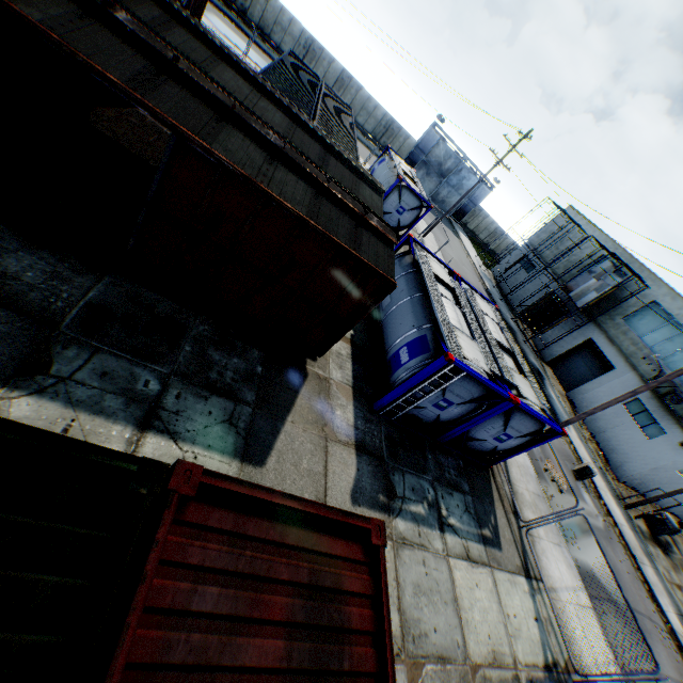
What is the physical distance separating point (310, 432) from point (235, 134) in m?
6.58

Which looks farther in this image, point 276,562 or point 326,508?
point 326,508

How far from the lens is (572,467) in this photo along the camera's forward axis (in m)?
19.5

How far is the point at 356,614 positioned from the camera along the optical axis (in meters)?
3.46

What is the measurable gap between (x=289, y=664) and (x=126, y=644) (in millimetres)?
1348

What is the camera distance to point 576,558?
1362 centimetres

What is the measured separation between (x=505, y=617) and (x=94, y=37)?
14934mm

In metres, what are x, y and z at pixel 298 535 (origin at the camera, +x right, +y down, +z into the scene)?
(-0.45, 2.01, 3.55)

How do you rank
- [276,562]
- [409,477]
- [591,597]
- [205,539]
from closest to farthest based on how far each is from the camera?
[205,539], [276,562], [409,477], [591,597]

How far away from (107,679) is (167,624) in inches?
17.4

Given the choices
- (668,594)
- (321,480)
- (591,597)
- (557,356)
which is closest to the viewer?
(321,480)

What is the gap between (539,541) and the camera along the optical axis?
12.2 metres

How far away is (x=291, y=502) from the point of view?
3594 mm

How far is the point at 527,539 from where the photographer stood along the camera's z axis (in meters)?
11.4

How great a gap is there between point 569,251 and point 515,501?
26.5 m

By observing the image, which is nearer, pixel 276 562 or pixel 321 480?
pixel 276 562

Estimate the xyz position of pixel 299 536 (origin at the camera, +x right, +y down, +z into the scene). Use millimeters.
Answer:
(-438, 2023, 3547)

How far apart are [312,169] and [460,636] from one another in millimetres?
11020

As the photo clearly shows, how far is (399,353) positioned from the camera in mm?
10547

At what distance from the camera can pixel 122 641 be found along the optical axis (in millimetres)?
2242

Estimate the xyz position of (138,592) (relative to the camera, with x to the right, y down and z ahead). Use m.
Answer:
(-1.45, 1.79, 2.43)

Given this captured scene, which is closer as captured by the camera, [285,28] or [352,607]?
[352,607]

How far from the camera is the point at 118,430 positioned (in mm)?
5707
